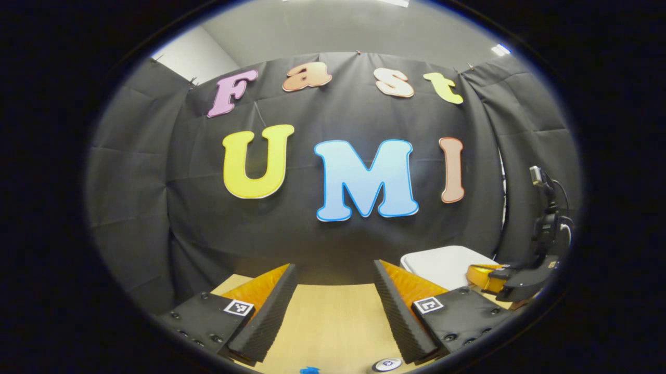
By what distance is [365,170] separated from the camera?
61.7 cm

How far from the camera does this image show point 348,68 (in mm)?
628

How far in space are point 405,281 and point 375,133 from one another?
0.650m

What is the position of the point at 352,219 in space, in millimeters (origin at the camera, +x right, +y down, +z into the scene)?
(74, 116, 628)

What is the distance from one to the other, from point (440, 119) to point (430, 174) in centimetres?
34.4

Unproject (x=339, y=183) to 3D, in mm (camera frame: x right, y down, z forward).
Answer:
(23, -39, 617)

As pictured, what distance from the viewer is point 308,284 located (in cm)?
64.1

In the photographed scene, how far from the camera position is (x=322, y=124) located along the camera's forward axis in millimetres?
627

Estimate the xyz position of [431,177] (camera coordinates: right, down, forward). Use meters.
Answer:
(0.417, -0.074, 0.621)

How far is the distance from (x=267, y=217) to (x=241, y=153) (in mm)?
325

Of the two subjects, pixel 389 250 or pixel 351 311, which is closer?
pixel 351 311

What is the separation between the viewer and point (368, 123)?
63.0cm

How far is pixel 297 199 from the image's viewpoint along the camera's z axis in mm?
623

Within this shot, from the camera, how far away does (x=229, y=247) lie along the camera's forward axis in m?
0.622

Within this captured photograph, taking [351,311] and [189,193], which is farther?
[189,193]

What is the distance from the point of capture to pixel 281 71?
640 millimetres

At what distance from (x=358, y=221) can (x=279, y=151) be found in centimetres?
43.6

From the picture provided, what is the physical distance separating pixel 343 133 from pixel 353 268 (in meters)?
0.634

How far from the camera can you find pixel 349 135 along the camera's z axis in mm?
628

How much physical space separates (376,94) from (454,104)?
1.589ft
